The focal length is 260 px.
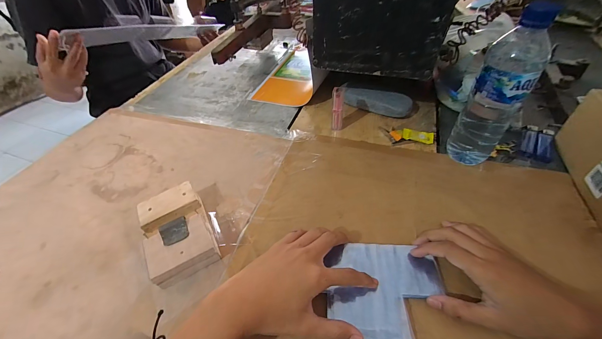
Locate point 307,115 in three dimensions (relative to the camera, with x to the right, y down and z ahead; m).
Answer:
(0.015, -0.117, 0.562)

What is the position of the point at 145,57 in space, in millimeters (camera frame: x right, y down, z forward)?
(-604, -435, 1004)

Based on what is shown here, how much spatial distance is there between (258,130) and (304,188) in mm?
187

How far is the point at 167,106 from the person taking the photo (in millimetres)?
616

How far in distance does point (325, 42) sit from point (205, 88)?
14.55 inches

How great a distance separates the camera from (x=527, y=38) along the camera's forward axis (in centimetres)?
30.4

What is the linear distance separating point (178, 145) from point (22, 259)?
27.0 centimetres

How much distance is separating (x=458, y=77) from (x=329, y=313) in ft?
1.437

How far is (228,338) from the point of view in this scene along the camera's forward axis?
0.226m

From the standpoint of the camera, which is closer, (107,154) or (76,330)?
(76,330)

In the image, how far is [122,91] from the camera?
99.1 cm

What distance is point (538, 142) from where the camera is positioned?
0.444 m

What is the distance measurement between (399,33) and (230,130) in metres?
0.350

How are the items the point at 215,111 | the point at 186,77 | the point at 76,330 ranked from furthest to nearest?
the point at 186,77 > the point at 215,111 > the point at 76,330

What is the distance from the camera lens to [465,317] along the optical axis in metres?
0.266

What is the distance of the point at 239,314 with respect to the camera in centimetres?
23.2

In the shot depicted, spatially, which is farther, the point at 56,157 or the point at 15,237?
the point at 56,157

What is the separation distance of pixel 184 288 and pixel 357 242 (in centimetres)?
22.6

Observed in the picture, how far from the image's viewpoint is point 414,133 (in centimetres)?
47.5

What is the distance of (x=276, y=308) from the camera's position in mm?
241

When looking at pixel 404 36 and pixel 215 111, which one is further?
pixel 215 111

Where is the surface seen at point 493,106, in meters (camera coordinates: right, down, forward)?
(0.258, -0.084, 0.347)

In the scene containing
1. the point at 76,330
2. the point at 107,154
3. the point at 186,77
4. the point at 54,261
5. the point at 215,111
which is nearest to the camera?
the point at 76,330
